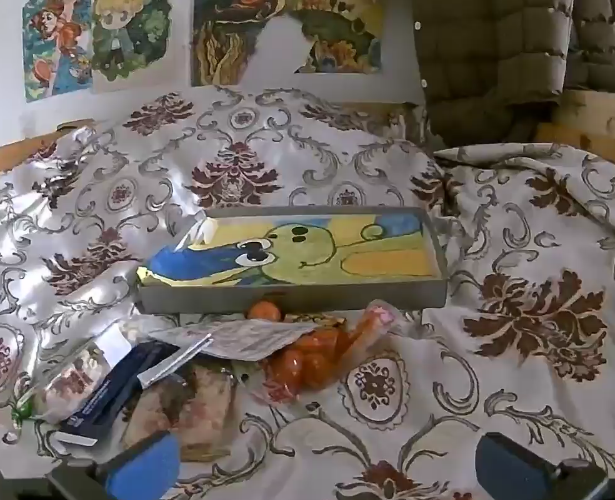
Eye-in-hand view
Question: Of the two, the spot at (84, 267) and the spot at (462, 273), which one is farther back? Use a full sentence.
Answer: Between the spot at (84, 267) and the spot at (462, 273), the object deeper in the scene is the spot at (84, 267).

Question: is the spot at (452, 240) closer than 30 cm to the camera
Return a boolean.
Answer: false

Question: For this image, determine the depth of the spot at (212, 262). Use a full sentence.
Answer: The distance between the lens and the spot at (212, 262) is 63.7 cm.

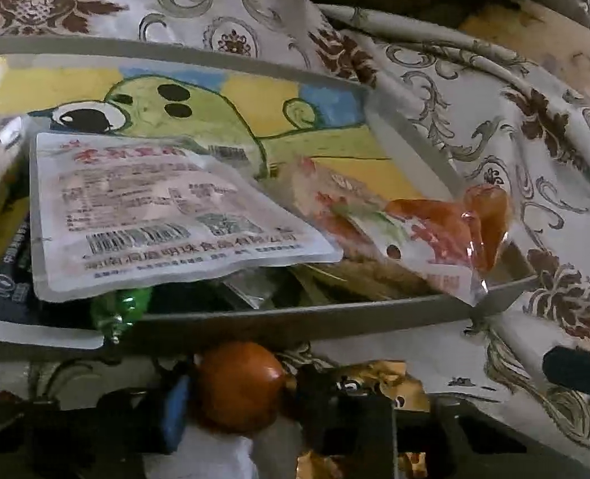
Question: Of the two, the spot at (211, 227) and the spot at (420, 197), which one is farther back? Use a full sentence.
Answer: Between the spot at (211, 227) and the spot at (420, 197), the object deeper in the scene is the spot at (420, 197).

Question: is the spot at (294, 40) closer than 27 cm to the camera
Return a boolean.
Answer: false

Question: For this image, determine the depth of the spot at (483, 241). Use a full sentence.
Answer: The distance between the lens and the spot at (483, 241) is 22.5 cm.

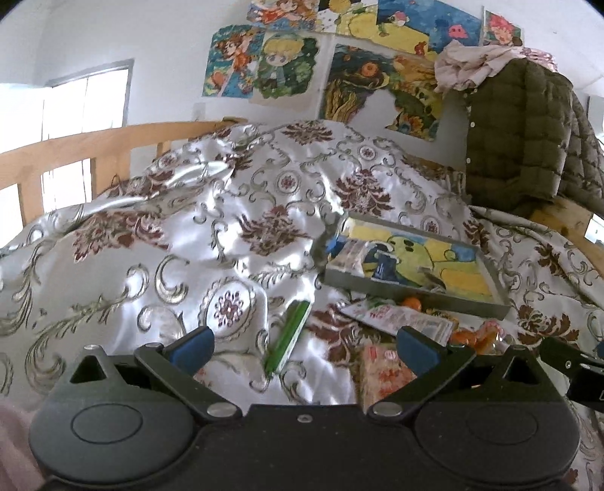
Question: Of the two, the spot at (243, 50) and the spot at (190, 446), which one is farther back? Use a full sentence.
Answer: Between the spot at (243, 50) and the spot at (190, 446), the object deeper in the scene is the spot at (243, 50).

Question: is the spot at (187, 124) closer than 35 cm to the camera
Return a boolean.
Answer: false

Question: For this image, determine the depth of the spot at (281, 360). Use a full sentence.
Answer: The distance between the lens and the spot at (281, 360) is 27.6 cm.

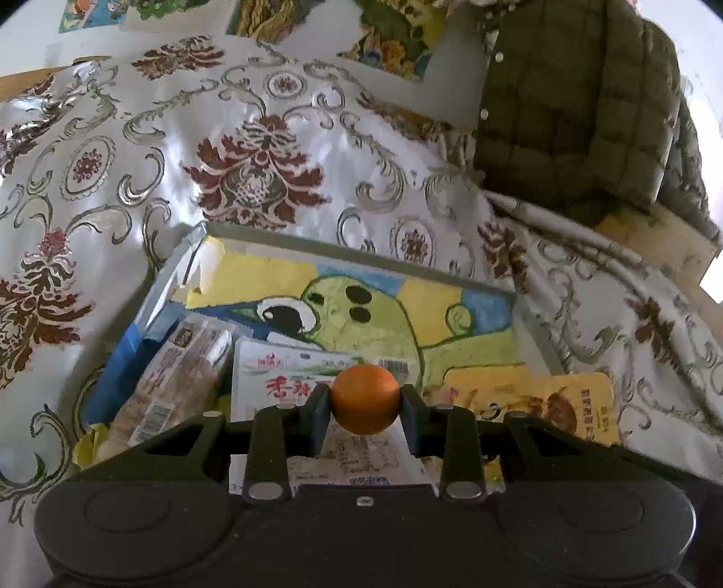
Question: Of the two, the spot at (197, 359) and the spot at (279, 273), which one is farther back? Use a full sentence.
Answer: Between the spot at (197, 359) and the spot at (279, 273), the object deeper in the scene is the spot at (279, 273).

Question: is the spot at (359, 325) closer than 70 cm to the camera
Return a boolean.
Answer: true

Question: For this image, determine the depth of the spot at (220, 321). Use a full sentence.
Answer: The distance between the lens and the spot at (220, 321) is 21.7 cm.

